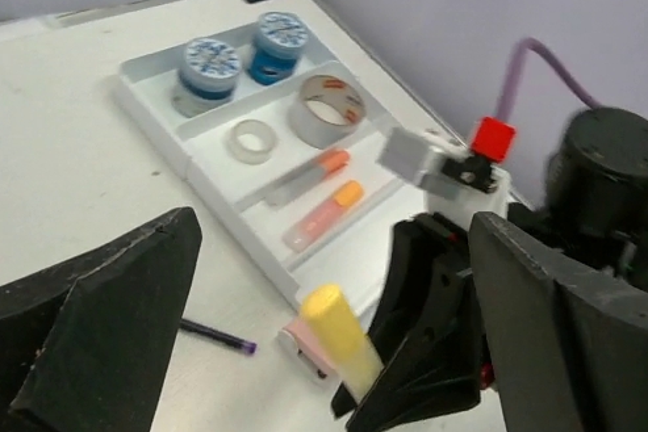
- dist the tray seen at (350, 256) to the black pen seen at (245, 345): 152mm
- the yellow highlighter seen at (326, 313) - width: 22mm
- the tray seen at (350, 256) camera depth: 560mm
